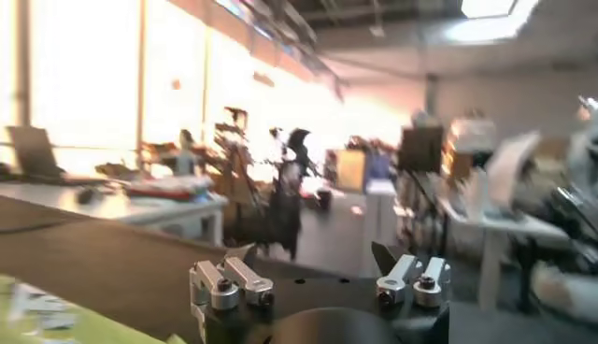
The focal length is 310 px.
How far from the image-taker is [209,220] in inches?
49.62

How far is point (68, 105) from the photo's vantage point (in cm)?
316.0

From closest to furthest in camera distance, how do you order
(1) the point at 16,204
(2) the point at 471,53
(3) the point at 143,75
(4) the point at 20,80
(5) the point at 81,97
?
(1) the point at 16,204 → (4) the point at 20,80 → (5) the point at 81,97 → (3) the point at 143,75 → (2) the point at 471,53

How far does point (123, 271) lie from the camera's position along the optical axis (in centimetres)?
58.2

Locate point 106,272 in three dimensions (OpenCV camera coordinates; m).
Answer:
(-0.364, 0.179, 0.572)

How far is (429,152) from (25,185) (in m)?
2.330

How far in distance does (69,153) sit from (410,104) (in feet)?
17.164

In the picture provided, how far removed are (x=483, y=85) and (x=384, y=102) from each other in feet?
5.709

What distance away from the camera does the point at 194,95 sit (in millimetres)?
4488

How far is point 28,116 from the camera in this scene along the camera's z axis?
2898 mm

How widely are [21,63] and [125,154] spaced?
49.59 inches

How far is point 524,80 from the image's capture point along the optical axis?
17.505 feet

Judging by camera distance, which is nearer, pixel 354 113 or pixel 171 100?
pixel 171 100

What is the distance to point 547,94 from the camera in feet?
17.395

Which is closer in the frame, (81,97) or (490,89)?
(81,97)

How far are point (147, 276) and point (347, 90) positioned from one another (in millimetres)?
5688

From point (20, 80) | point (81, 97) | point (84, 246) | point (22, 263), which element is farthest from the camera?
point (81, 97)

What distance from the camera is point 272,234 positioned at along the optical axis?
2087mm

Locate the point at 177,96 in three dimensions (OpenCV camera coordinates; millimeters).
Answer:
(-1700, -1114, 4257)

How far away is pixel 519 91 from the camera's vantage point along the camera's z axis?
5.359m

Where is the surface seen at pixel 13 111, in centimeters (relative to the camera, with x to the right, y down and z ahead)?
(-263.8, -60.0, 280.4)

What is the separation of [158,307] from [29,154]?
1514mm

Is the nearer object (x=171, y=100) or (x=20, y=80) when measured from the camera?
(x=20, y=80)
